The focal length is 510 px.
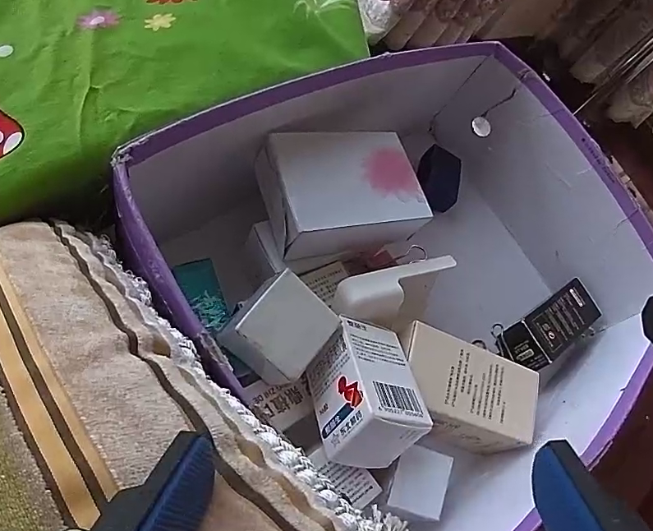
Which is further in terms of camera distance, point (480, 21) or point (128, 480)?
point (480, 21)

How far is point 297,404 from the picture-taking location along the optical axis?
260 mm

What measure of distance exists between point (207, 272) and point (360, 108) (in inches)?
5.63

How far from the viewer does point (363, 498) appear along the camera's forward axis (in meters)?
0.239

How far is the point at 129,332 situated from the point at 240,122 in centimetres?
13.6

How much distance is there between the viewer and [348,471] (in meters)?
0.243

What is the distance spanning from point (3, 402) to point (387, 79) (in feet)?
0.922

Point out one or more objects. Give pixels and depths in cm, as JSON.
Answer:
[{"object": "barcode", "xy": [397, 399], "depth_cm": 23.9}, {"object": "purple-rimmed white cardboard box", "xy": [623, 231], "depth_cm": 33.8}, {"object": "small black box", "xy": [554, 322], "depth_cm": 34.4}, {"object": "pink blot", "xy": [390, 173], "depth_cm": 29.9}, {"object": "beige carton", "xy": [471, 387], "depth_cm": 28.3}]

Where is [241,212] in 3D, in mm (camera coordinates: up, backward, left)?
(33, -309, 53)

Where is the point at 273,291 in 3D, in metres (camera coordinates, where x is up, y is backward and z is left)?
(-0.012, -0.247, 0.026)

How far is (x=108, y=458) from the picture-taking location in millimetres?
96

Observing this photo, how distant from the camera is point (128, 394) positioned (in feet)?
0.381

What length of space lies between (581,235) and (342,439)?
0.262 metres

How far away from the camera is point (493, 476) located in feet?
0.934

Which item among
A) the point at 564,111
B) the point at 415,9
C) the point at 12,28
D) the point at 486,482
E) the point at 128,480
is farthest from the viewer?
the point at 415,9

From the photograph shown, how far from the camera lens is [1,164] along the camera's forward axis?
7.45 inches

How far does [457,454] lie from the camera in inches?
11.95

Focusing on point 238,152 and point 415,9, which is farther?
point 415,9
